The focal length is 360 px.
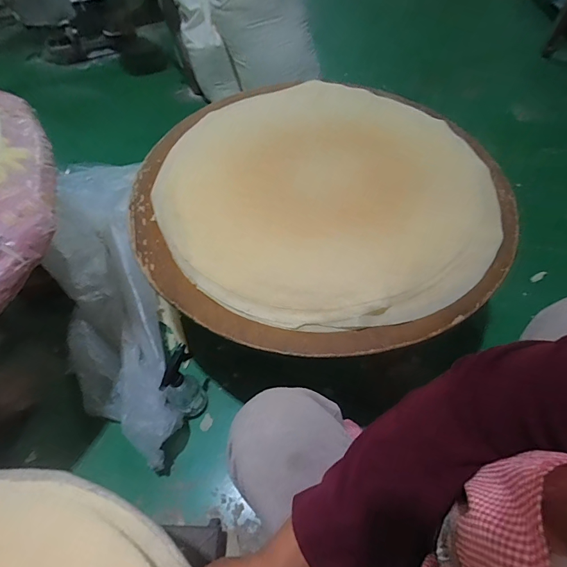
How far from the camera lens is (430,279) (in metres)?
0.60

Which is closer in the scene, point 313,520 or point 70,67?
point 313,520

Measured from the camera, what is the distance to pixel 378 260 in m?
0.62

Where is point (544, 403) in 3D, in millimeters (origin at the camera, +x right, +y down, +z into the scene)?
(187, 85, 257)

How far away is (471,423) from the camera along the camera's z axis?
0.27m

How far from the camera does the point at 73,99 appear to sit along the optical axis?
1.85 meters

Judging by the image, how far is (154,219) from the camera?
0.71m

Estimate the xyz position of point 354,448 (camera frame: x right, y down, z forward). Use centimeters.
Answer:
(6.4, 14.9, 32.4)

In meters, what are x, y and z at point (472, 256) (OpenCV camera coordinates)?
(0.326, -0.046, 0.621)

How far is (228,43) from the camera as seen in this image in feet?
4.18

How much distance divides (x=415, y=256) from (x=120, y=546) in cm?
55.9

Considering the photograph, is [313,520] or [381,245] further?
[381,245]

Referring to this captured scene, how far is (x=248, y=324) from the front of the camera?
571 mm

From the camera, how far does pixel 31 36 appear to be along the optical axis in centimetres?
165.7

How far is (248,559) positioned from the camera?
1.062 feet

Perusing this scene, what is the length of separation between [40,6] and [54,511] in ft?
6.25

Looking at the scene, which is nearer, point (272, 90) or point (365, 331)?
point (365, 331)

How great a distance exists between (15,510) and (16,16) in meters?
1.95

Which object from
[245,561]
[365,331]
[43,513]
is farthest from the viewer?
[365,331]

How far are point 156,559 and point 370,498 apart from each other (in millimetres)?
263

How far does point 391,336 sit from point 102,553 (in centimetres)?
44.3

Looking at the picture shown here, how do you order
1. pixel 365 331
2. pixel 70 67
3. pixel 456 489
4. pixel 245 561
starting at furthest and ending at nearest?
1. pixel 70 67
2. pixel 365 331
3. pixel 245 561
4. pixel 456 489

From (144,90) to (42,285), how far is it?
1388 mm
